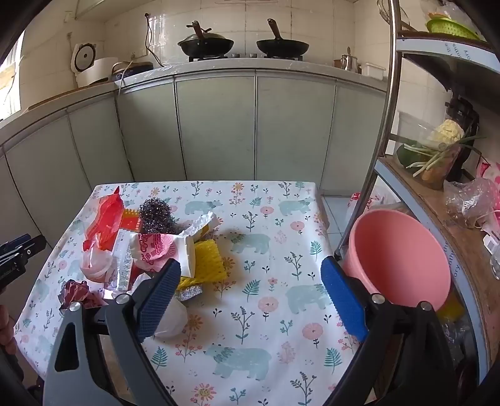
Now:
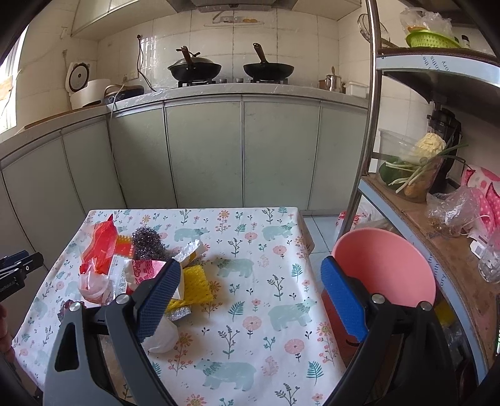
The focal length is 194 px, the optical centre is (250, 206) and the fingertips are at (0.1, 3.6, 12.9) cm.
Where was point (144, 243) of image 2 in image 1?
[152, 215]
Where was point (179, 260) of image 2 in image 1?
[190, 234]
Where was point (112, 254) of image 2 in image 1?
[117, 229]
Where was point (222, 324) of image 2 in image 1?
[235, 305]
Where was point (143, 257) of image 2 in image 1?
[151, 231]
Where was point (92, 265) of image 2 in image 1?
[96, 241]
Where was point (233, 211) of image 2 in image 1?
[248, 184]
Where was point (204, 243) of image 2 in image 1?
[218, 216]
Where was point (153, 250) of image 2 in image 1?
[162, 223]
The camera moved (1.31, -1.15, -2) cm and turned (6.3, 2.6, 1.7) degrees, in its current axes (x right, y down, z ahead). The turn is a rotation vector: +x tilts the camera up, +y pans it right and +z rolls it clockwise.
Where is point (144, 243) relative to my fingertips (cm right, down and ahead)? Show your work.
In image 1: (152, 215)
Lens distortion: too large to triangulate
Estimated depth ~ 24.8 cm
Right of the camera ~ -15.5 cm
Down from the camera ~ 5.5 cm
From the fingertips = (right, down, depth) - fingertips = (-15.5, 5.5, 24.8) - (0.1, 3.6, 12.9) = (-15.6, 1.9, 11.9) cm
Between the fingers? no
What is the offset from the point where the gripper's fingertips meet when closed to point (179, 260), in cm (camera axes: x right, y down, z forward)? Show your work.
In image 1: (190, 234)
Lens distortion: small
Without the rotation = (190, 234) rotated by (-6.3, -2.6, -1.7) degrees = (180, 259)
Disparity in x = 180 - 179 = 1 px, too small to triangulate
Estimated depth ~ 25.1 cm
Right of the camera ~ -10.0 cm
Down from the camera ~ 7.6 cm
From the fingertips = (right, down, depth) - fingertips = (-10.0, 7.6, 25.1) - (0.1, 3.6, 12.9) = (-10.1, 4.0, 12.2) cm
Between the fingers? no
